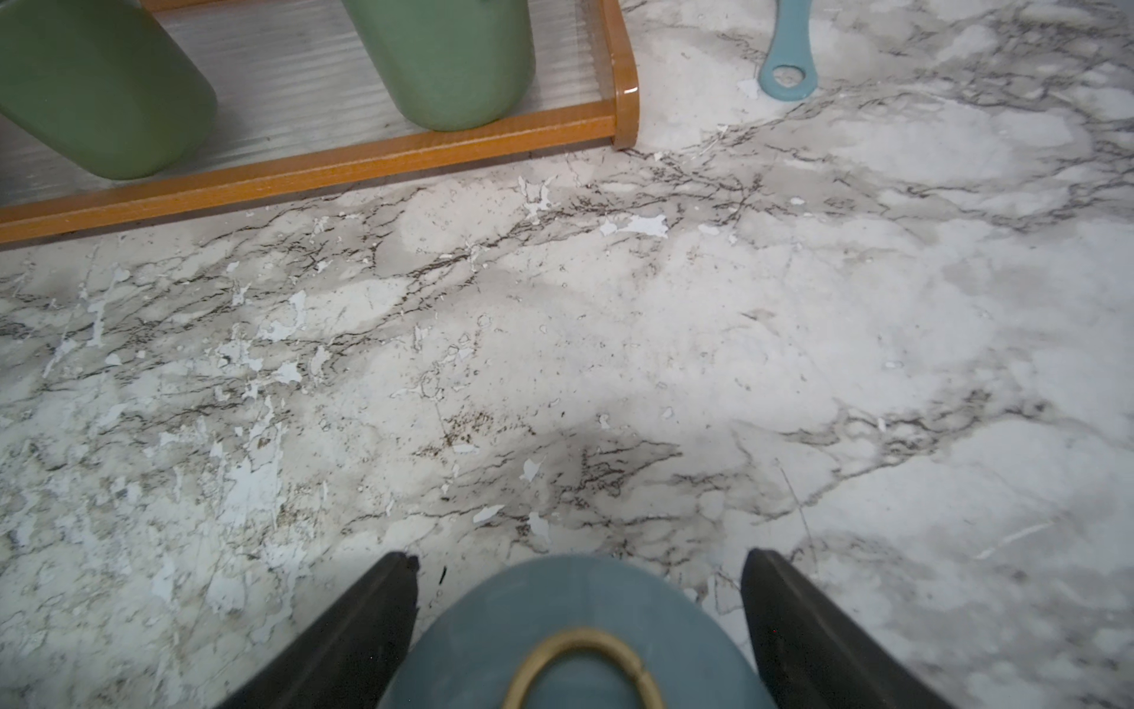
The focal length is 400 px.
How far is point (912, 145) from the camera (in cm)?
19.9
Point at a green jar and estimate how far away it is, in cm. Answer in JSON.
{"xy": [450, 50], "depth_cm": 16.3}
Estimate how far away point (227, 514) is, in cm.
16.0
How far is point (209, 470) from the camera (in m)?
0.167
